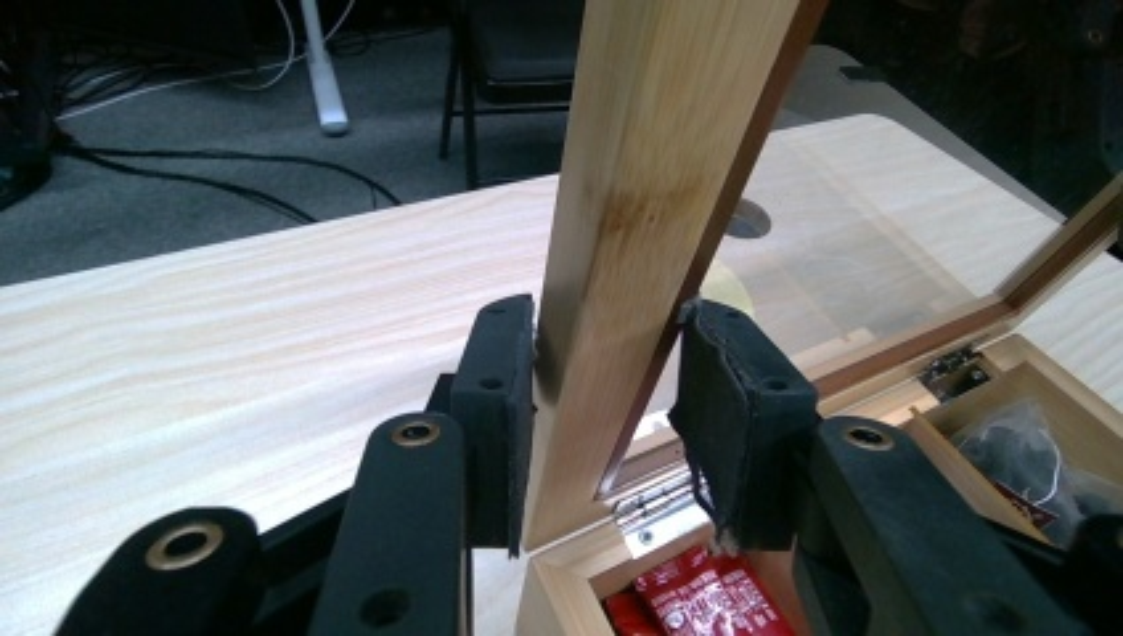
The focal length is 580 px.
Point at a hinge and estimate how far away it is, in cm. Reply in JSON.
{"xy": [952, 374], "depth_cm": 22.4}
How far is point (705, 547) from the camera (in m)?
0.19
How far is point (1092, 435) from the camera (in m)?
0.22
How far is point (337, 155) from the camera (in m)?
1.46
